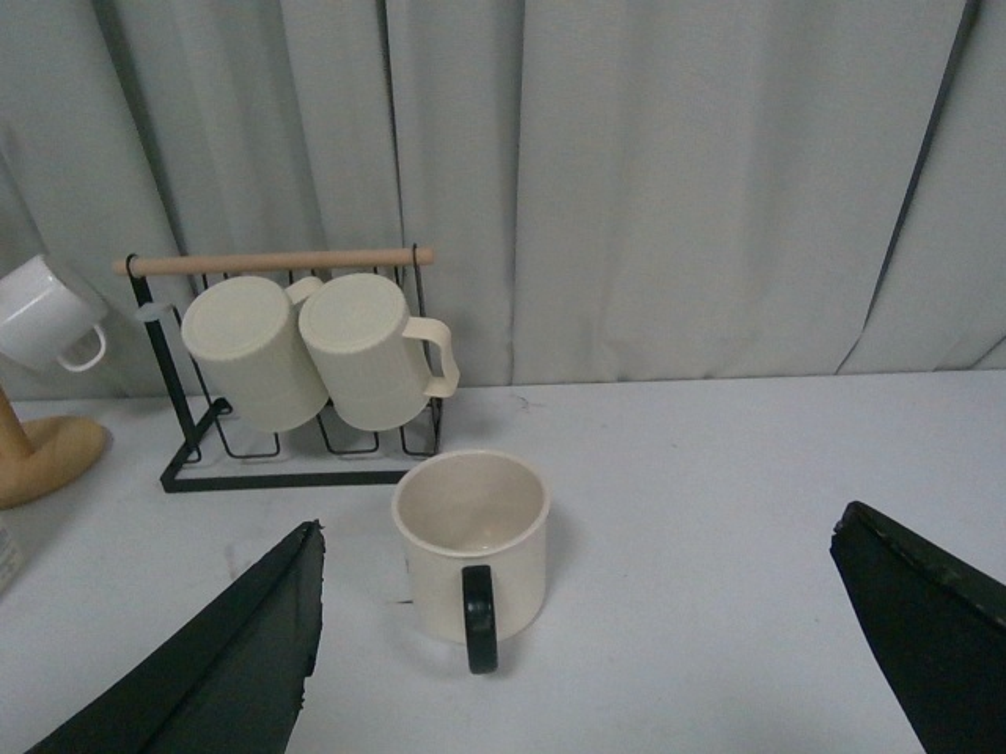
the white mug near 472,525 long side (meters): 0.134
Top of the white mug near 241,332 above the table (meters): 0.172
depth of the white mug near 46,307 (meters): 0.479
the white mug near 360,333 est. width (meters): 0.087
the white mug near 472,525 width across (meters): 0.080
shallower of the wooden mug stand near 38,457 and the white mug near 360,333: white mug
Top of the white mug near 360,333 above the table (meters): 0.170
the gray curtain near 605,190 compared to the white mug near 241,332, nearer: white mug
